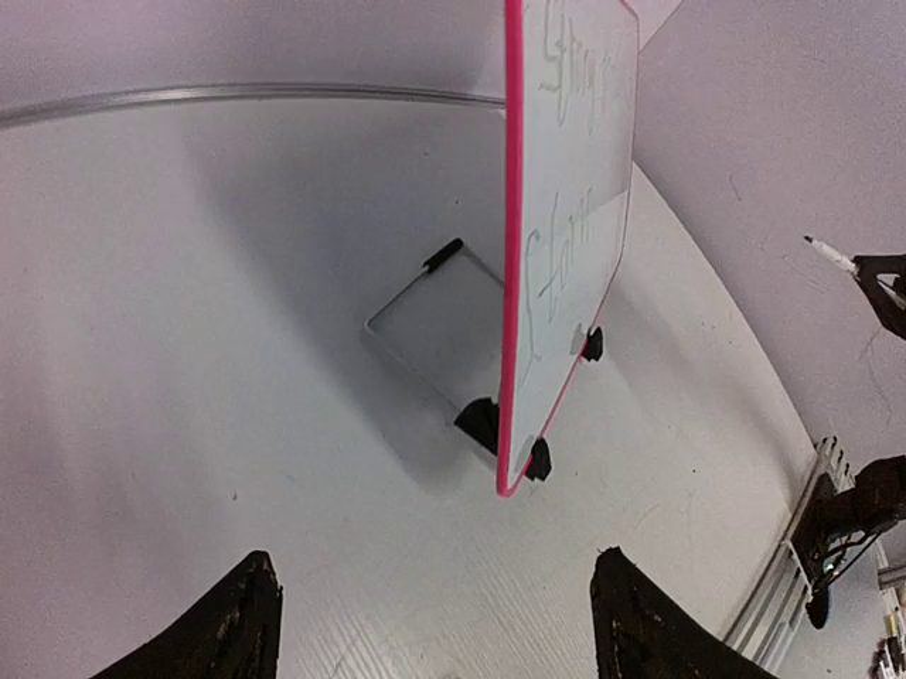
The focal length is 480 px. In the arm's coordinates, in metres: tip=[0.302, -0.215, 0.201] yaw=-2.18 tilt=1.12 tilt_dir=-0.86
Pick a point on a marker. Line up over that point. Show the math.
Marker: pixel (831, 253)
Where the gripper would land: (287, 599)
Offset right in the picture ~ 0.288 m
Offset up in the picture ~ 0.188 m
Picture right, in the arm's axes = (cos(yaw), sin(yaw)) = (cos(-2.18), sin(-2.18)) = (-0.572, -0.820)
Picture up, in the arm's axes = (-sin(yaw), cos(yaw)) = (0.820, -0.572)
Move = offset right * picture right + offset up * picture up = 0.288 * (-0.572, -0.820) + 0.188 * (0.820, -0.572) = (-0.011, -0.344) m
Goal = tip + move = (0.302, -0.215) + (-0.011, -0.344) = (0.291, -0.559) m
Distance to move = sqrt((-0.011)**2 + (-0.344)**2) = 0.344 m
Already lined up (within 0.02 m)? 0.344 >= 0.02, so no
